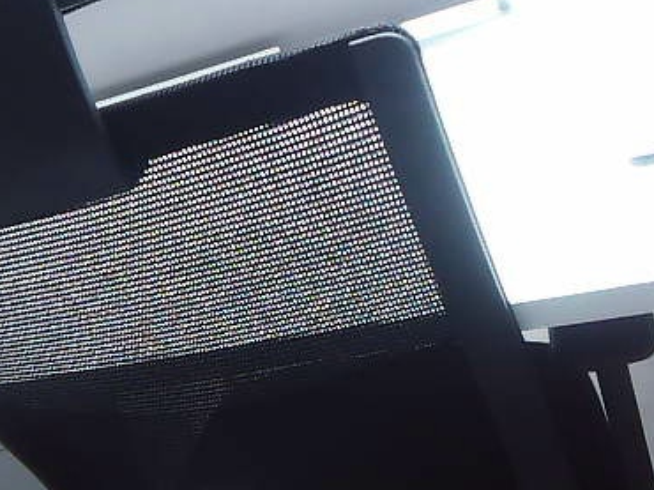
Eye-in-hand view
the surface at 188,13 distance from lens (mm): 1163
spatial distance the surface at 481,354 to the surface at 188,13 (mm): 809
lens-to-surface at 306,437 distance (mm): 618
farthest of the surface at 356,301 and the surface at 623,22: surface at 623,22
